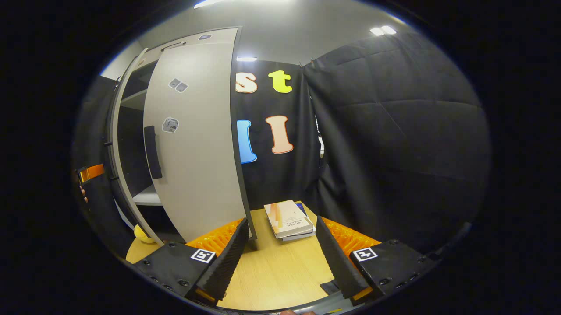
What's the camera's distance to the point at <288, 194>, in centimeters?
around 104.6 cm
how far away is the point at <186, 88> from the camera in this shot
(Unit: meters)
around 0.265 m
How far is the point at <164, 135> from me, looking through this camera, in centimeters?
around 27.0 cm
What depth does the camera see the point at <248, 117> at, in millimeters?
around 860 mm
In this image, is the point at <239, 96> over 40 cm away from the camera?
yes
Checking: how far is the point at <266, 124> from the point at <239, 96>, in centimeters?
around 29.5 cm
